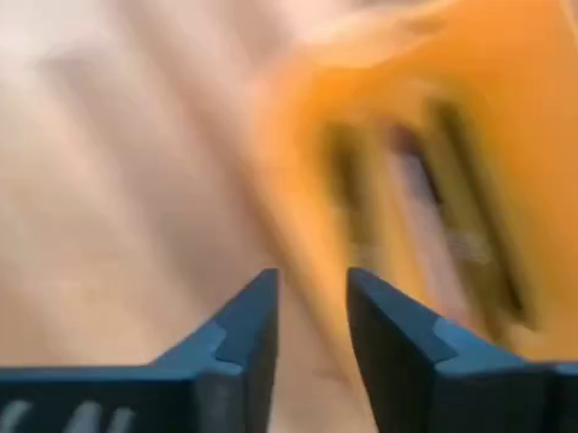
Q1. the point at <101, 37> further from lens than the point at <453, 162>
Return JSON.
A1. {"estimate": false}

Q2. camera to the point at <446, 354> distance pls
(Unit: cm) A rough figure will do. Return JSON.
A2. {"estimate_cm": 6}

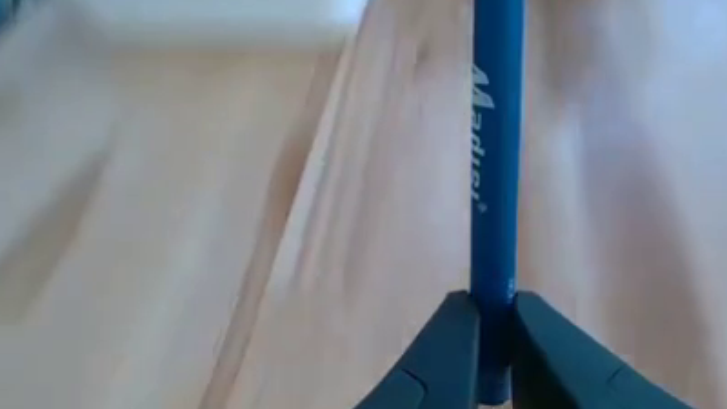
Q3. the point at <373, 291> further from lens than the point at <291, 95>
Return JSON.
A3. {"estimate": false}

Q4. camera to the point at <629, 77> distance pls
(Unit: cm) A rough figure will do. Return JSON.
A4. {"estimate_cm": 31}

